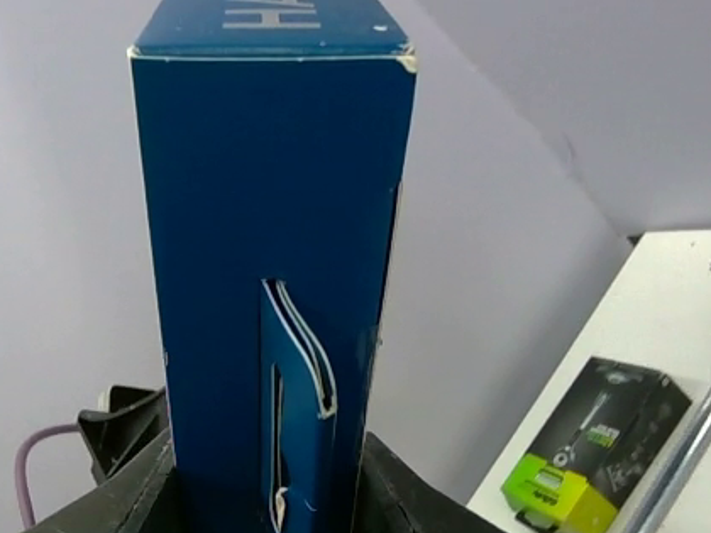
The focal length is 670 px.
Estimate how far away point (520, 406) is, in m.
0.90
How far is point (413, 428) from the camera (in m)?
0.84
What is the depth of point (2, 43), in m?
0.61
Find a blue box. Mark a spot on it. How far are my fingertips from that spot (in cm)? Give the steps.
Where the fingertips would meet: at (257, 433), depth ≈ 14.9 cm
Blue box: at (271, 68), depth ≈ 7.7 cm
Forward = object depth - fingertip depth = 7.7 - 14.9 = -7.2 cm
Right of the fingertips ≈ 0.3 cm
Down from the fingertips ≈ -5.1 cm
Total distance = √(forward² + right² + down²) = √((-7.2)² + 0.3² + (-5.1)²) = 8.8 cm
